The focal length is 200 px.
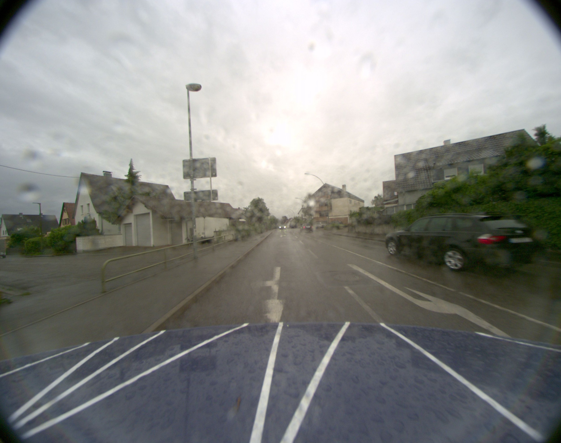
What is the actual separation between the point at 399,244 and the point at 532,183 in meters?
5.74

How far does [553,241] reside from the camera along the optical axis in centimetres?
419

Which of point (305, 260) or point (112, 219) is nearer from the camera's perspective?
point (305, 260)

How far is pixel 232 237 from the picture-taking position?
18.7 meters

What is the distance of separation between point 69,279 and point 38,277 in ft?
8.15

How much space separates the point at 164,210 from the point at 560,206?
23.3m

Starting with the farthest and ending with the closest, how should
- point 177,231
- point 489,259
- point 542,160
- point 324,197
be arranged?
point 324,197
point 177,231
point 542,160
point 489,259

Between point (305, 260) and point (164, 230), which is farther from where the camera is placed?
point (164, 230)

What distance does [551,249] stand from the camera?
4039 millimetres

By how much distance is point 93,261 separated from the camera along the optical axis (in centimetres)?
1269

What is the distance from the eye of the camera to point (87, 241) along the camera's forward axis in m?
20.3

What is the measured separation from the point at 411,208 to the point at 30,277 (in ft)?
71.0

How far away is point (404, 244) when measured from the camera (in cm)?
749

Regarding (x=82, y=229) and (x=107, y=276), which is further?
(x=82, y=229)

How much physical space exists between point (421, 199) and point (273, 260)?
10.6 meters

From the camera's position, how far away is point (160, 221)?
762 inches

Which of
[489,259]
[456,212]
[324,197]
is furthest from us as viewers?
[324,197]

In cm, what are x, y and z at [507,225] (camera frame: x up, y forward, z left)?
(-3, 451, -518)

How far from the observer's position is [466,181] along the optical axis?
410 inches

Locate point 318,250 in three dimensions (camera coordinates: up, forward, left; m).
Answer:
(-1.49, 11.02, -2.09)

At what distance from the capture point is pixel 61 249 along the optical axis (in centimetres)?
2134

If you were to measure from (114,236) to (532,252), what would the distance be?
2936 cm

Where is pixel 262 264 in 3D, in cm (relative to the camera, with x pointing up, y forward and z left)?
(-169, 811, 79)
